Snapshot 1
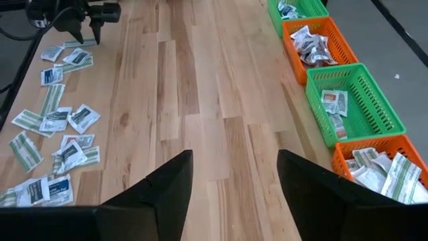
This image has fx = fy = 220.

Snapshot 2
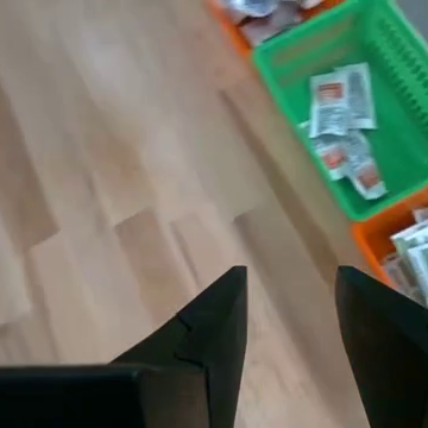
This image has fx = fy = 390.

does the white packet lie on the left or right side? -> right
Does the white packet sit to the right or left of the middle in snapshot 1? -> left
